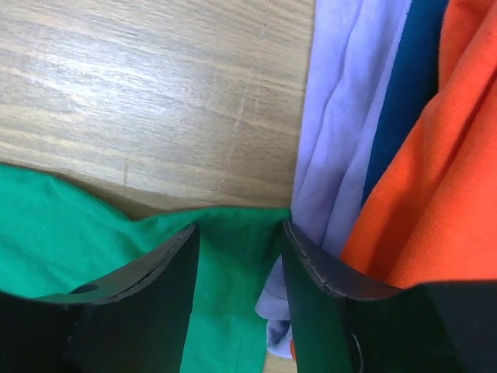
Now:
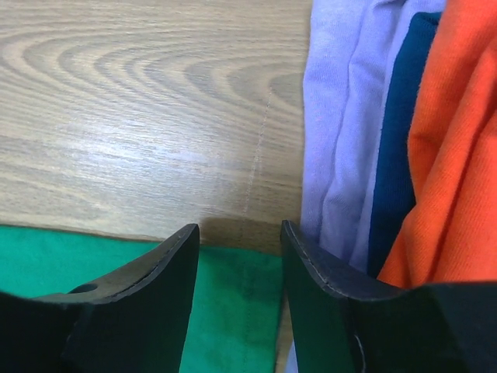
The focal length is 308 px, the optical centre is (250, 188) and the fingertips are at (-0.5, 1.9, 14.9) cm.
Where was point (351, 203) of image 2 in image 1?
[357, 107]
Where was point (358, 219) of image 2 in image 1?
[361, 127]
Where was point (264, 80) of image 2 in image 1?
out of view
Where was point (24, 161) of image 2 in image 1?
out of view
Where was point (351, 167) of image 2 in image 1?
[362, 65]
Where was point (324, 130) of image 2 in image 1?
[337, 21]
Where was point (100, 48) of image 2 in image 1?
out of view
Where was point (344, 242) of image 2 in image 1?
[343, 149]
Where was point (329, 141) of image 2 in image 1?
[341, 35]
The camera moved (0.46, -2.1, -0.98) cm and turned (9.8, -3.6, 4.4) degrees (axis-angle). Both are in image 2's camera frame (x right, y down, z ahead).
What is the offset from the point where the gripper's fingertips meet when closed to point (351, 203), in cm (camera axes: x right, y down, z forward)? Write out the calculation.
In image 1: (357, 107)
Lens distortion: small
With the camera's turn undone = (357, 107) rotated by (-9.8, 3.6, -4.4) degrees = (371, 152)
Parallax in y = 152 - 203 = -51 px
Pixels from centre = 152 - 188 = -36 px
Depth = (focal length * move down - pixels from centre * move ahead) / parallax = (308 * (-2.1) - (-36) * (-0.98)) / (-51) = (-646.8 - 35.28) / (-51) = -682.08 / (-51) = 13.4 cm
Right of the camera = (x - centre x) * depth / focal length = (351 - 250) * 13.4 / 308 = 4.4 cm
Down from the camera = (y - centre y) * depth / focal length = (203 - 188) * 13.4 / 308 = 0.7 cm
Offset = (right, down, depth) - fingertips = (4.4, 0.7, 13.4) - (-0.5, 1.9, 14.9) = (4.9, -1.2, -1.5) cm
Between the fingers? no
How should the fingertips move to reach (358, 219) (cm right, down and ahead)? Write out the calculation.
In image 1: (361, 127)
Lens distortion: small
With the camera's turn undone = (361, 127) rotated by (-9.8, 3.6, -4.4) degrees = (378, 171)
Parallax in y = 171 - 219 = -48 px
Pixels from centre = 171 - 188 = -17 px
Depth = (focal length * move down - pixels from centre * move ahead) / parallax = (308 * (-2.1) - (-17) * (-0.98)) / (-48) = (-646.8 - 16.66) / (-48) = -663.46 / (-48) = 13.8 cm
Right of the camera = (x - centre x) * depth / focal length = (358 - 250) * 13.8 / 308 = 4.8 cm
Down from the camera = (y - centre y) * depth / focal length = (219 - 188) * 13.8 / 308 = 1.4 cm
Offset = (right, down, depth) - fingertips = (4.8, 1.4, 13.8) - (-0.5, 1.9, 14.9) = (5.3, -0.5, -1.1) cm
Between the fingers? no
